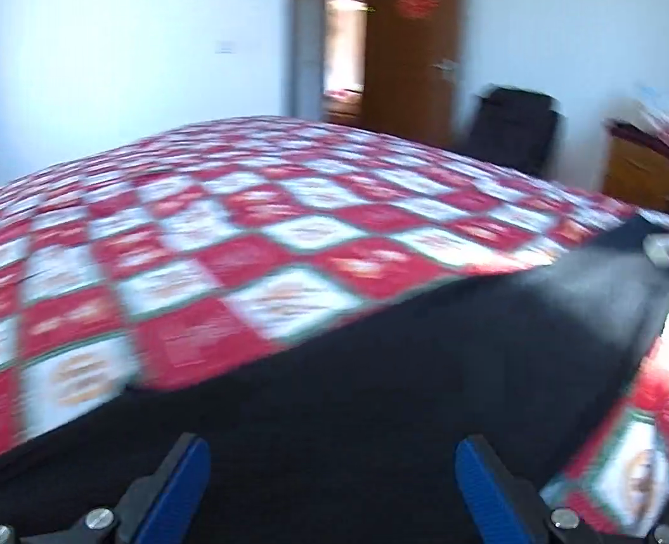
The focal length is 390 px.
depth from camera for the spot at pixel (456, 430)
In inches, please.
7.5 in
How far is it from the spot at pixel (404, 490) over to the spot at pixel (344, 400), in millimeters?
59 mm
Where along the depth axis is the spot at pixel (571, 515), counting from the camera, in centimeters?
6.2 cm
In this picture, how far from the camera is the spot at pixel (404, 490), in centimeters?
16.0 cm
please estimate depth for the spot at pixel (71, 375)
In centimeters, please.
21.1 cm
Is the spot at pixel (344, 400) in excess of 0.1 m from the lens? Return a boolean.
true
